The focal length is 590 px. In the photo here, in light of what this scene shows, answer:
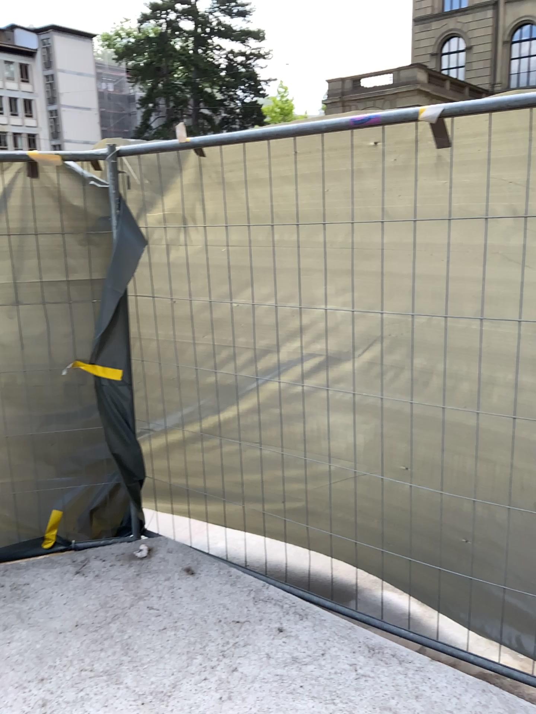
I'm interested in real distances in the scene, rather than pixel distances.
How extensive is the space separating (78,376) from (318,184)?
138cm

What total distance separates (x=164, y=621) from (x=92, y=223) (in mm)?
1610

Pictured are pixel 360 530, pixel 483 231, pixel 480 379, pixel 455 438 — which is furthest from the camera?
pixel 360 530

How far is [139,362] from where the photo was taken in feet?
10.3

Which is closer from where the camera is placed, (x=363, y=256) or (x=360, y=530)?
(x=363, y=256)

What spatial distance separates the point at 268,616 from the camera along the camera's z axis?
2135 mm

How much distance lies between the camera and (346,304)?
2422 millimetres

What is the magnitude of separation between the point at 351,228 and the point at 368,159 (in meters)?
0.29

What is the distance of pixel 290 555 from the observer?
9.52ft

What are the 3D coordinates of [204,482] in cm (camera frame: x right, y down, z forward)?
(-34, 67, 310)

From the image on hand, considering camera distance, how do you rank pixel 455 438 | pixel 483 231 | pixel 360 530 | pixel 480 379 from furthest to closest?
pixel 360 530, pixel 455 438, pixel 480 379, pixel 483 231

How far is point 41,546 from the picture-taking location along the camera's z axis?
2.78m

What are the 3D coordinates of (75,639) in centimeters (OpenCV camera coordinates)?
(-69, 100, 210)

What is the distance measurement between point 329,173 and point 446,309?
65 cm

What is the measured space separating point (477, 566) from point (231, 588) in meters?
0.97

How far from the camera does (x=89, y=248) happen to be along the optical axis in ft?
8.34

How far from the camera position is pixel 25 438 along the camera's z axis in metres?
2.79

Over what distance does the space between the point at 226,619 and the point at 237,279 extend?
1.42m

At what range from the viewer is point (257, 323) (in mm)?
2734

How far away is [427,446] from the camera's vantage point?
2439 millimetres

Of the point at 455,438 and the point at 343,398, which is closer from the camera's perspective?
the point at 455,438

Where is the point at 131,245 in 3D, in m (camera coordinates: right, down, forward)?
(-0.57, -0.46, 2.47)
